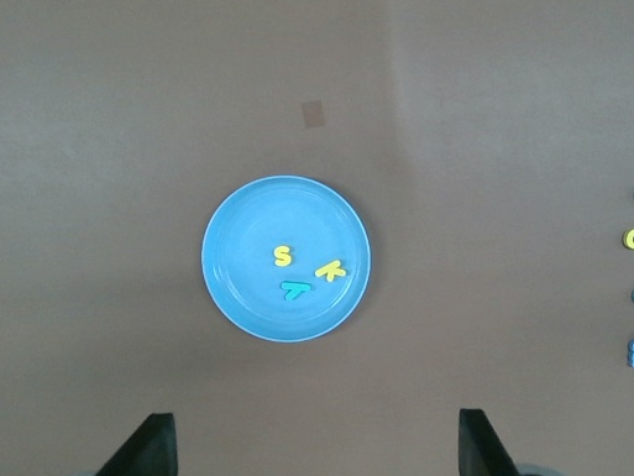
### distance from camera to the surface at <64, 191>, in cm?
59.9 cm

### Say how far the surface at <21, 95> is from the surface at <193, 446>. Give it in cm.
48.0 cm

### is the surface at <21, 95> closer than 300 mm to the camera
Nope

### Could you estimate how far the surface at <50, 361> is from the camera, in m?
0.627 m

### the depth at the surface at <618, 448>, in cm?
58.7 cm

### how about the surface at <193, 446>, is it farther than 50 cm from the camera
Yep

